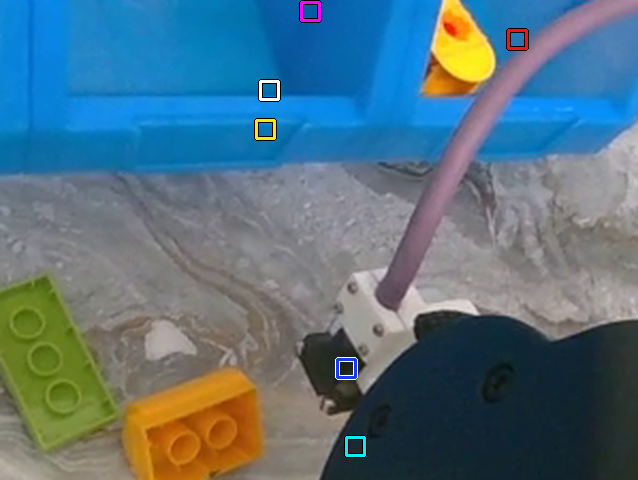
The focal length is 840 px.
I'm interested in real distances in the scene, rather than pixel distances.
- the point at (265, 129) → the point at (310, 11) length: 8.1 centimetres.
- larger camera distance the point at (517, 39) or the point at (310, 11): The point at (517, 39).
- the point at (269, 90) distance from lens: 42.3 centimetres.
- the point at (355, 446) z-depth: 14.3 centimetres.
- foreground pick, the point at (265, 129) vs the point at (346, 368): The point at (346, 368).
